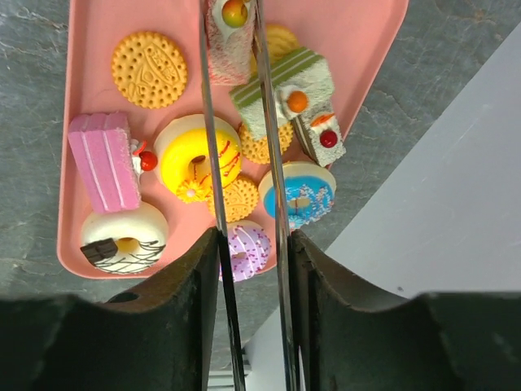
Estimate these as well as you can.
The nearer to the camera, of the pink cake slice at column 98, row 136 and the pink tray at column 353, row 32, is the pink cake slice.
